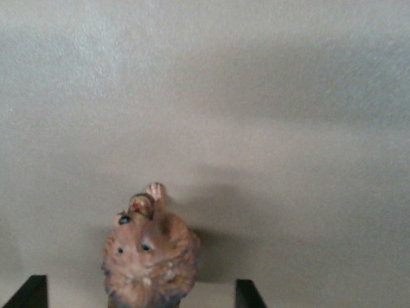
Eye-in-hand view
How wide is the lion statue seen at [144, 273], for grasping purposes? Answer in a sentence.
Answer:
To grasp the lion statue seen at [144, 273], the gripper must open about 3.5 cm.
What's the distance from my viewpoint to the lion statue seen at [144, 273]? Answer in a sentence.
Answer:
Along the camera's viewing axis, the lion statue seen at [144, 273] is 11.2 cm out.
